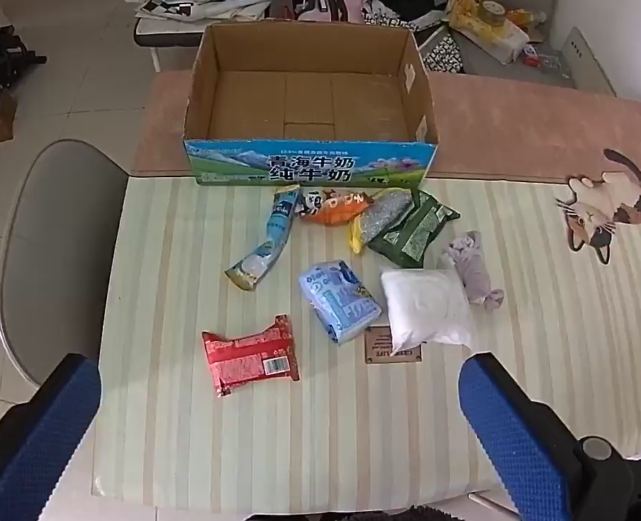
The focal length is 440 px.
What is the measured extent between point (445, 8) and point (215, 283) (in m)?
1.227

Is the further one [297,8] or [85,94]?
[85,94]

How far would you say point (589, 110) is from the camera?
29.14 inches

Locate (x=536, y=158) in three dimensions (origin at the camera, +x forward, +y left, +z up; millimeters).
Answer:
(675, -378, 168)

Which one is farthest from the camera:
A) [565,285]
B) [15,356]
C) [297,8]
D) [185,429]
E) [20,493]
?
[297,8]

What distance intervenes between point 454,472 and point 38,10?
2796 millimetres

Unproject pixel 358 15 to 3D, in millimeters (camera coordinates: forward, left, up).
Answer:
(1127, -125, 709)

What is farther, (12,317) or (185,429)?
(185,429)

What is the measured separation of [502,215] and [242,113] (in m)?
0.435

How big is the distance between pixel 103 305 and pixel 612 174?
0.897m

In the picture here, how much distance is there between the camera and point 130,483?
44.3cm

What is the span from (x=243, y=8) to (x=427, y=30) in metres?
0.585

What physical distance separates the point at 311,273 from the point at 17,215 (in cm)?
37.2

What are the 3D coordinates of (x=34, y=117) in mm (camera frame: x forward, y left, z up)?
(1505, 1222, 601)

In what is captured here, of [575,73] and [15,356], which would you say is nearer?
[15,356]

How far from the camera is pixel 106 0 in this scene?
1.834m

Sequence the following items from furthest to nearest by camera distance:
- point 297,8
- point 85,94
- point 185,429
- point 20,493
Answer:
point 85,94
point 297,8
point 185,429
point 20,493

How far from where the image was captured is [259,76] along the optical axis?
691 mm

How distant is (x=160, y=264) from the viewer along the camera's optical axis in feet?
1.836

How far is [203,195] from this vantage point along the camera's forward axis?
0.603 metres

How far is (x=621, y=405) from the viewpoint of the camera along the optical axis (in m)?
0.512

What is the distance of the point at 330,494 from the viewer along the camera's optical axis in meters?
0.463

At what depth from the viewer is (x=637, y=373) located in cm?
53.2
